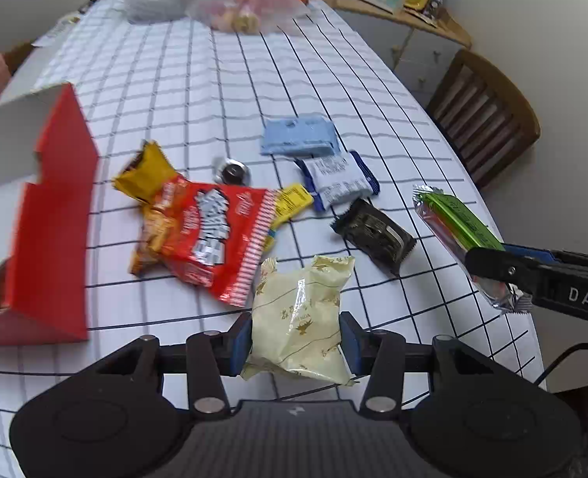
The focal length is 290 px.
The black packet seen at (372, 234) lies at roughly 10.1 inches from the camera.
The gold packet seen at (146, 176) lies at roughly 8.9 inches from the camera.
The light blue pouch seen at (299, 135) lies at roughly 12.3 inches from the camera.
The cream packet seen at (302, 316) lies at roughly 5.0 inches from the camera.
The red bag seen at (216, 234) lies at roughly 8.3 inches from the camera.
The yellow sachet seen at (290, 201) lies at roughly 10.8 inches from the camera.
The depth of the small foil sweet seen at (232, 172) is 11.1 inches.
